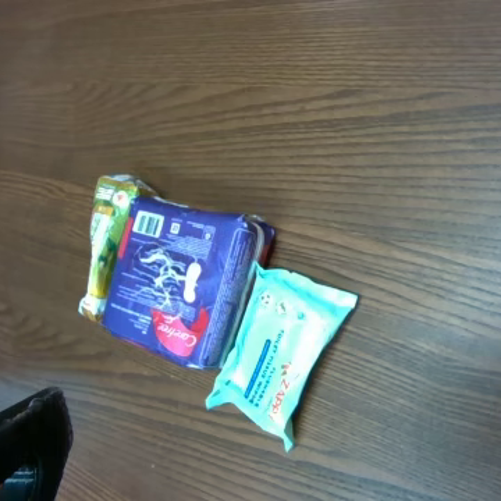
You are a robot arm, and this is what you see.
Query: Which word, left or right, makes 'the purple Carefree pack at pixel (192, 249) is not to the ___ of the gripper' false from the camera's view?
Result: left
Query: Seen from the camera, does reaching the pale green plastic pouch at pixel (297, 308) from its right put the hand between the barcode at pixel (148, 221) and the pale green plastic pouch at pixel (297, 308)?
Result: no
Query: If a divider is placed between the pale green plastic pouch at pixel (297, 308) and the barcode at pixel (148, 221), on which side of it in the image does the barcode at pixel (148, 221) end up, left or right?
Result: left
